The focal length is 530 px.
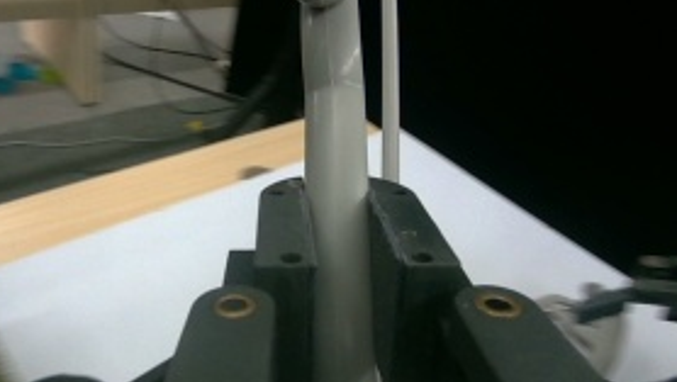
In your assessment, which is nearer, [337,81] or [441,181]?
[337,81]

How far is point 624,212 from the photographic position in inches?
42.91

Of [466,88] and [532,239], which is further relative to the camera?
[466,88]

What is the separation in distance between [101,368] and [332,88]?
35.1cm

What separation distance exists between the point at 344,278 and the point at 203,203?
1.555 feet

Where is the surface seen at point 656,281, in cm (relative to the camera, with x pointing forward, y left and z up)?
(40.0, -22.7, -6.5)

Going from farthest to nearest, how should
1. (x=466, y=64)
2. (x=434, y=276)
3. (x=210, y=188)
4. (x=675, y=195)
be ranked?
(x=466, y=64)
(x=675, y=195)
(x=210, y=188)
(x=434, y=276)

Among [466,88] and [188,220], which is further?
[466,88]

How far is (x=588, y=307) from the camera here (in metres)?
0.41

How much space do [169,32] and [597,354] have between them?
7.495ft

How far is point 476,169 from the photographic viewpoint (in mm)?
1297

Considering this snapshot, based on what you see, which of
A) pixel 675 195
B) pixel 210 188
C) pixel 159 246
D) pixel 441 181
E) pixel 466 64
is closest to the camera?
pixel 159 246

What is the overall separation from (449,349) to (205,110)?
1940 mm

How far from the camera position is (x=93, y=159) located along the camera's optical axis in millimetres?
1541

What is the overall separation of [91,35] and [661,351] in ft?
5.50

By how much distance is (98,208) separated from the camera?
52.5cm

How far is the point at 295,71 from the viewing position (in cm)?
160.8

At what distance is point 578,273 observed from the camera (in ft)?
2.01

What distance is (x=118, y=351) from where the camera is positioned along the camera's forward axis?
1.277 feet

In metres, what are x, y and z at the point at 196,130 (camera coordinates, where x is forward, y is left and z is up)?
(1.800, 0.496, 0.212)

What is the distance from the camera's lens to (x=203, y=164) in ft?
2.07

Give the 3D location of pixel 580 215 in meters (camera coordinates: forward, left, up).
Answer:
(1.152, -0.503, -0.051)

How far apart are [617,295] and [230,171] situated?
41.6cm
